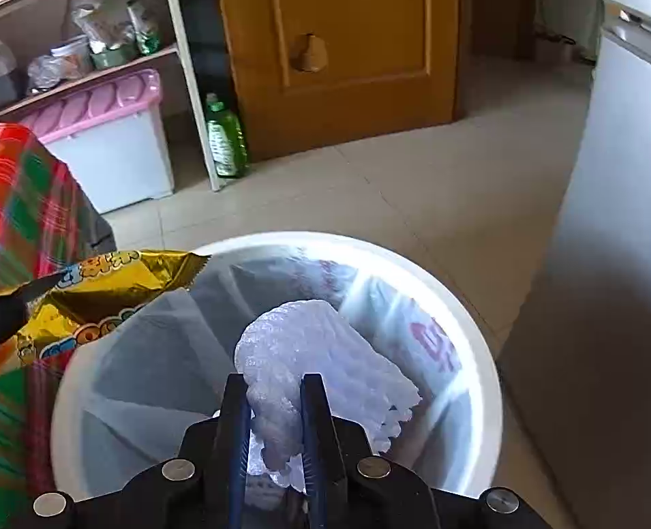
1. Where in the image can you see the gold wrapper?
[110, 297]
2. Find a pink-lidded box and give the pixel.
[116, 133]
